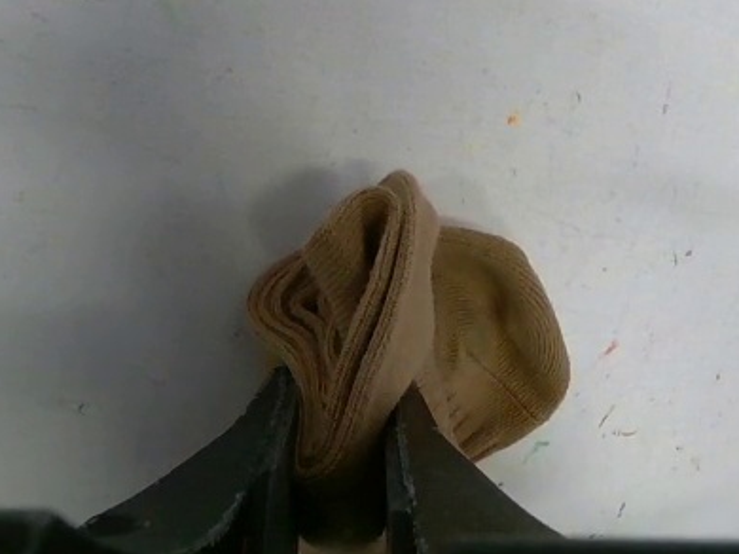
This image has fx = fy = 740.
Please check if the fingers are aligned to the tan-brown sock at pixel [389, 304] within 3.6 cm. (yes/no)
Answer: yes
